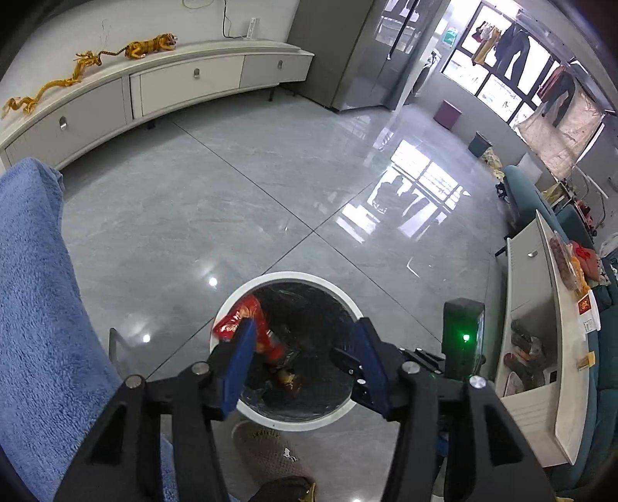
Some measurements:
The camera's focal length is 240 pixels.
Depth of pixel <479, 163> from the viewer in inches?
About 88.8 in.
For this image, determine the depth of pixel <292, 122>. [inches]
About 47.0 in.
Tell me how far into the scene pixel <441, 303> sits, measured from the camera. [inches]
About 31.9 in.
